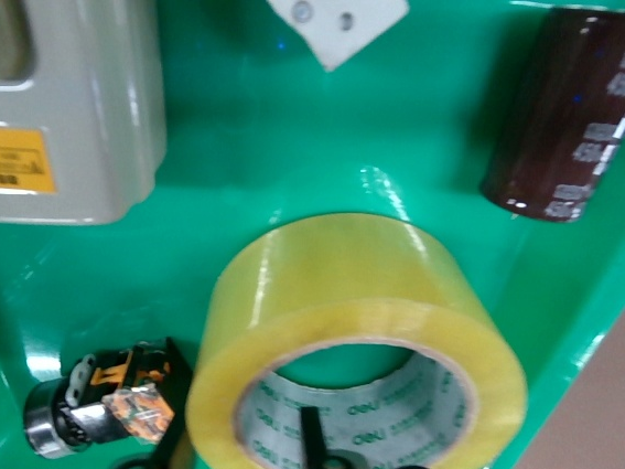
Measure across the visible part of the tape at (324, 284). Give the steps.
Actual size ≈ 8.8 cm
Edges: (195, 375), (498, 334)
Size in pixels = √((498 − 195)² + (375 − 334)²) = 306 px
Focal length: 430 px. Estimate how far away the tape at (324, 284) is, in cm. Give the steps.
Distance from the camera = focal length × actual size ÷ size in pixels = 430 × 8.8 ÷ 306 = 12.4 cm
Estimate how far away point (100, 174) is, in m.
0.095
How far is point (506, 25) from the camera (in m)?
0.117
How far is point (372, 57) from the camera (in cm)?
12.3
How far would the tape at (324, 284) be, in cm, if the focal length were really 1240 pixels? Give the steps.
Distance from the camera = focal length × actual size ÷ size in pixels = 1240 × 8.8 ÷ 306 = 35.7 cm
